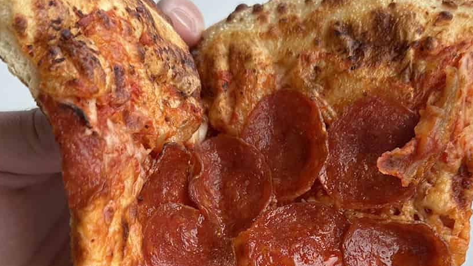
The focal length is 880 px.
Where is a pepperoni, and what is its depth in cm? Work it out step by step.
Pixel: (366, 151)
Endpoints: (347, 206), (388, 95)
Size in pixels = sqrt((388 - 347)^2 + (206 - 95)^2) = 118 px
Actual size: about 4.3 cm
Depth = focal length * actual size / size in pixels = 880 * 4.3 / 118 = 32.1 cm
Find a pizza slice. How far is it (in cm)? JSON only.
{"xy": [251, 227], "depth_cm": 31.5}
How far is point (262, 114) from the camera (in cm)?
32.3
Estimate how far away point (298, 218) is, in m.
0.320
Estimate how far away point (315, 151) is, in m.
0.319
